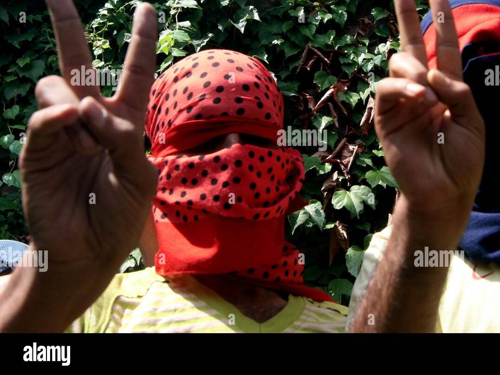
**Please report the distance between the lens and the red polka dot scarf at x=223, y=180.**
112.3 cm

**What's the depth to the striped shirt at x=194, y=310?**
110.7 cm

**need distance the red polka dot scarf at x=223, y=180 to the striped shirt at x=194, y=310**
18.8 cm

